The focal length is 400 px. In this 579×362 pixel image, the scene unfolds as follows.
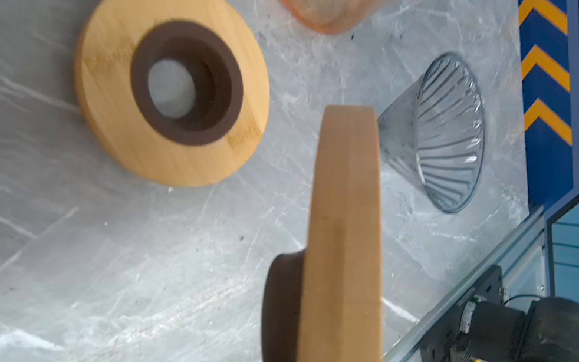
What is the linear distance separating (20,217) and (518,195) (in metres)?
0.62

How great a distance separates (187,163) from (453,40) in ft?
1.17

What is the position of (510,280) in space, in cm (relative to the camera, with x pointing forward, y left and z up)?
(56.5, -33.6, -14.1)

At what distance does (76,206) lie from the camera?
0.21m

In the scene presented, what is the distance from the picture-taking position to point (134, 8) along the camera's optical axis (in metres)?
0.20

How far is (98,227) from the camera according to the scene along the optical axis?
21.5cm

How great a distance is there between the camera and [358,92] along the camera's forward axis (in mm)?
335

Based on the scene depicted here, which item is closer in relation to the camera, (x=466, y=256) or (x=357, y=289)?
(x=357, y=289)

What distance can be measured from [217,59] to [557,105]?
0.62m

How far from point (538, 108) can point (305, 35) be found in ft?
1.74

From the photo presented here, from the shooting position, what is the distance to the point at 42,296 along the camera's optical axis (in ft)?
0.66

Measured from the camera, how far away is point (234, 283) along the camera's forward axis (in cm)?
26.6

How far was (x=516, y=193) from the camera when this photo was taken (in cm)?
57.7

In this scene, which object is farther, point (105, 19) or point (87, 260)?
point (87, 260)

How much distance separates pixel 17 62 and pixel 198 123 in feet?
0.26

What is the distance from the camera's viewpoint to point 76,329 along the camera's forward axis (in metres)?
0.21

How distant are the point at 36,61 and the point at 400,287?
0.33 meters

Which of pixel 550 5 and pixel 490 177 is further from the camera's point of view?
pixel 550 5

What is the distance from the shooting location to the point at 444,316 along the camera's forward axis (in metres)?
0.44

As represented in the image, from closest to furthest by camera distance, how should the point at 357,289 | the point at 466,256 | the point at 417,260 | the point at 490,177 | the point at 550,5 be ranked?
the point at 357,289 < the point at 417,260 < the point at 466,256 < the point at 490,177 < the point at 550,5

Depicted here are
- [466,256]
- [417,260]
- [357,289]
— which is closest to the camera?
[357,289]

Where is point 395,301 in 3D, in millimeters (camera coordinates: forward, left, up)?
(381, -106, -111)

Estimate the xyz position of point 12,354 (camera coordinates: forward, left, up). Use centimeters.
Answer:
(19.6, 12.2, -7.3)
